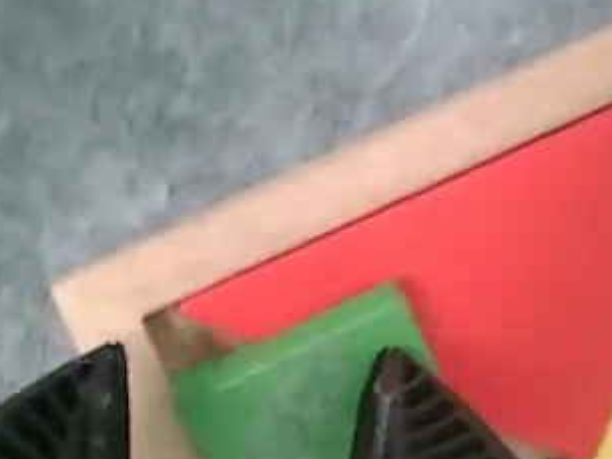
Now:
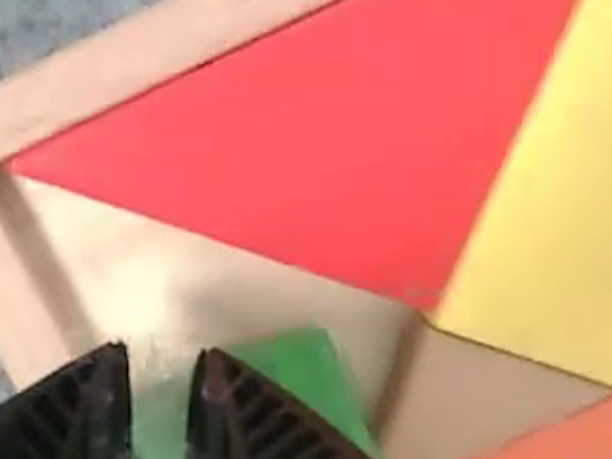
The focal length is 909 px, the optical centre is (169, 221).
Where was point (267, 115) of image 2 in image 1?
[433, 266]
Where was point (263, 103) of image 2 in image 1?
[429, 254]
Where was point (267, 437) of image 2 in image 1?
on the gripper
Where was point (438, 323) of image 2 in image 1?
out of view
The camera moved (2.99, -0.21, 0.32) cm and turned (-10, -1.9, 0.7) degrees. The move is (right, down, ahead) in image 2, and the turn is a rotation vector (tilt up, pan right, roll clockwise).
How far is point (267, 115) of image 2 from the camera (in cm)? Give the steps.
Match in image 1: (433, 266)
Lens distortion: small
Corrected for the turn = (433, 266) rotated by (10, 1.9, -0.7) degrees = (468, 103)
Parallax in x = 468 - 267 = 201 px
Pixels from centre = 468 - 169 = 299 px
Depth = (focal length · move right - pixels from centre · move ahead) / parallax = (909 · 2.99 - 299 · 0.32) / 201 = (2717.91 - 95.68) / 201 = 2622.23 / 201 = 13.0 cm
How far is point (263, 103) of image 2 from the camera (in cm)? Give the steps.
Match in image 1: (429, 254)
Lens distortion: small
Corrected for the turn = (429, 254) rotated by (10, 1.9, -0.7) degrees = (464, 91)
Parallax in x = 464 - 263 = 201 px
Pixels from centre = 464 - 169 = 295 px
Depth = (focal length · move right - pixels from centre · move ahead) / parallax = (909 · 2.99 - 295 · 0.32) / 201 = (2717.91 - 94.4) / 201 = 2623.51 / 201 = 13.1 cm
